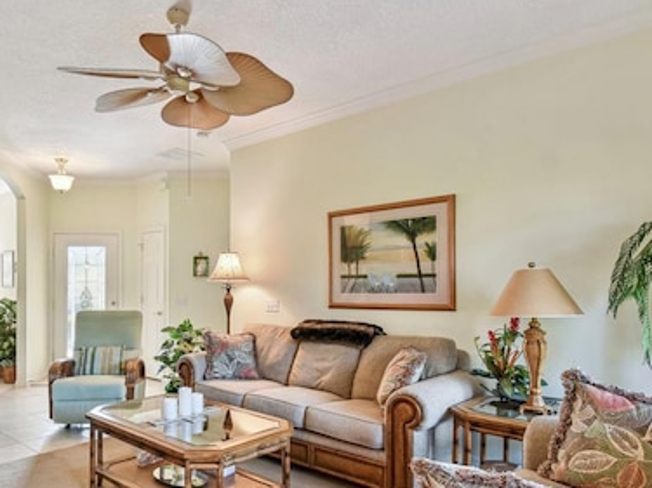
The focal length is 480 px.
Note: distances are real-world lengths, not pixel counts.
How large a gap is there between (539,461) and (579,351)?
3.93 feet

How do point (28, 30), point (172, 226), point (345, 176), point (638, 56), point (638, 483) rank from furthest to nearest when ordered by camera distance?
point (172, 226) → point (345, 176) → point (638, 56) → point (28, 30) → point (638, 483)

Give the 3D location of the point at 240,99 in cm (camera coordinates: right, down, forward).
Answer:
(-48, -78, 266)

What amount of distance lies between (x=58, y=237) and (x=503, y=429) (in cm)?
583

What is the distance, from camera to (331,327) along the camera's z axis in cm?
393

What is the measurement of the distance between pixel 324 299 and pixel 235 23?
2348 mm

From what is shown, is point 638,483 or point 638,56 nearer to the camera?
point 638,483

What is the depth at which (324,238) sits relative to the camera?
4337 mm

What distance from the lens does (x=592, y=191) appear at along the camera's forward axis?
10.6ft

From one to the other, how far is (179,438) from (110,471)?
0.73m

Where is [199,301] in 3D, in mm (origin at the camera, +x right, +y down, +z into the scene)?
(-1679, 756, 6095)

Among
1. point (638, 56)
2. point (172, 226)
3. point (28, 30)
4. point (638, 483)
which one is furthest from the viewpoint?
point (172, 226)

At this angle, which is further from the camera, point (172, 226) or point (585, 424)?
point (172, 226)

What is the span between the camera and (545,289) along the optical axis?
2.84 metres

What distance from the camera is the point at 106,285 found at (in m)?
6.42

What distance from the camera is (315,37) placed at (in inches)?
120

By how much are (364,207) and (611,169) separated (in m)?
1.64

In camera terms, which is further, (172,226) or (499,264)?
(172,226)

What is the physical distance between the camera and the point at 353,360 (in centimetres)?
369

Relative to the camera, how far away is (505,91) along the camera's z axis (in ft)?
11.7

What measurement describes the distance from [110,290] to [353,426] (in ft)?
15.6

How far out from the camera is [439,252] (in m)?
3.72

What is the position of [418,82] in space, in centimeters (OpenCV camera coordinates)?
(64, -117, 383)
